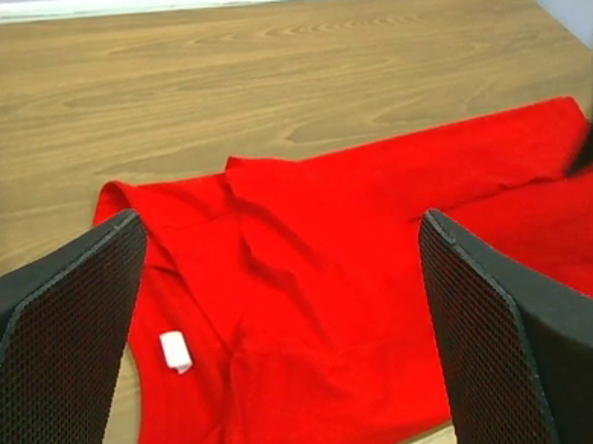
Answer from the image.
Is the separation between the small white label and the tool tip below 50cm?
Yep

Let me know the depth of the red t-shirt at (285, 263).
The red t-shirt sits 49.0cm from the camera.

